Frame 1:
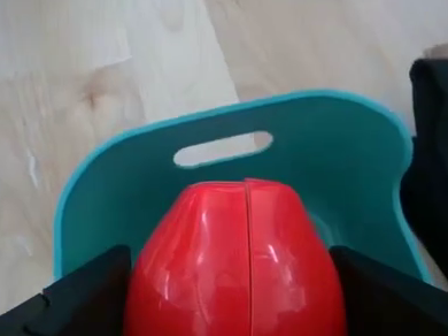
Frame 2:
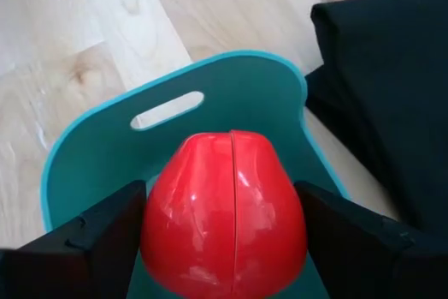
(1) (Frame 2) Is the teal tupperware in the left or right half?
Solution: left
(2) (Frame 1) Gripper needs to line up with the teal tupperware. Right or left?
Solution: left
